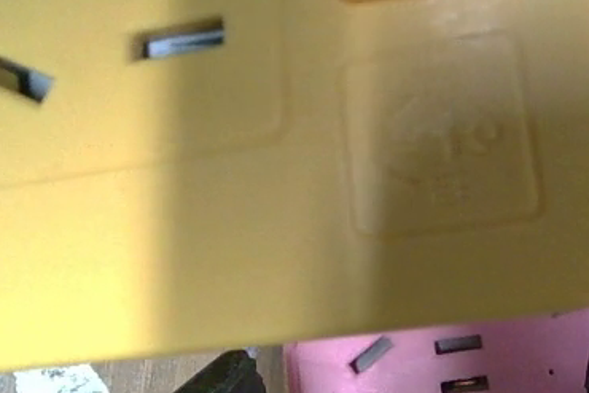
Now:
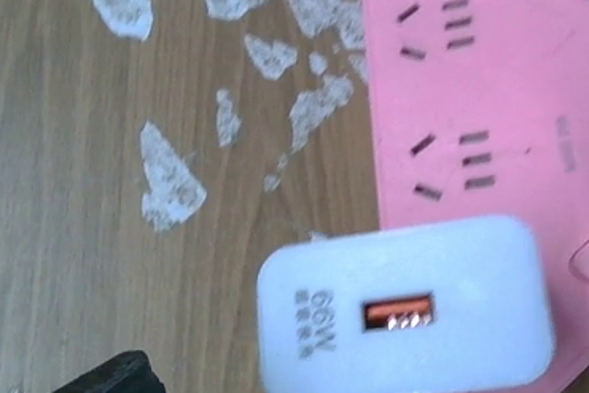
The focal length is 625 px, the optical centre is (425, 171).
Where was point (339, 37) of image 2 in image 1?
hidden
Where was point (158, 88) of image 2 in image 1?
hidden
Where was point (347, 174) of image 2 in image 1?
hidden
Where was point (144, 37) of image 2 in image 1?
hidden
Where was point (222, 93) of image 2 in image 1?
hidden
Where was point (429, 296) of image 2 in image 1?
moved
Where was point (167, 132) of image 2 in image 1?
hidden
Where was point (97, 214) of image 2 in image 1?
out of view
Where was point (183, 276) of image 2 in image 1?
out of view
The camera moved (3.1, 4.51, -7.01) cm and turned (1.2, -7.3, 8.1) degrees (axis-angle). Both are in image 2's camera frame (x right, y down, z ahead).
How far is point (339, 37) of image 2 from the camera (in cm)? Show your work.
Same point in image 1: hidden, so can't triangulate
Depth ≈ 21.4 cm
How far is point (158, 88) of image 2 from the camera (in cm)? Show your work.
Same point in image 1: hidden, so can't triangulate
Depth ≈ 19.6 cm
